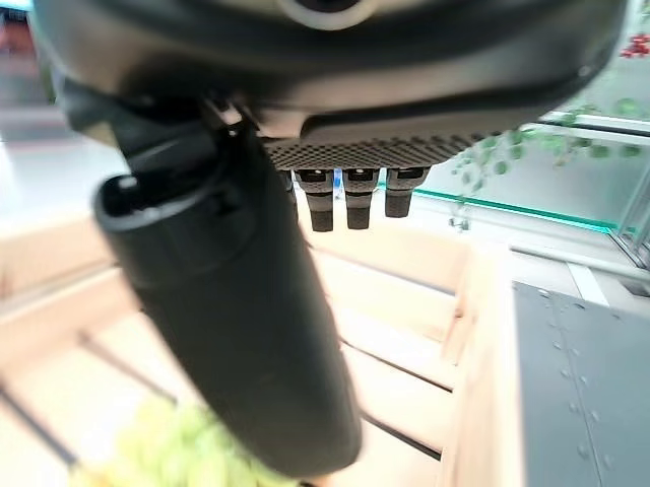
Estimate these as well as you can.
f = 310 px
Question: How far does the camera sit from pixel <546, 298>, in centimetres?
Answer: 39.7

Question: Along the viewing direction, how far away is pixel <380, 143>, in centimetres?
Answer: 7.0

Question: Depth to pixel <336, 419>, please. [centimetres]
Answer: 9.1

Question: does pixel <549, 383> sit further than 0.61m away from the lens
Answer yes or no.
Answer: No

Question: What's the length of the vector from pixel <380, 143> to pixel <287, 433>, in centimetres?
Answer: 8.1

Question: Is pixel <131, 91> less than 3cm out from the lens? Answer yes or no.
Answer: No

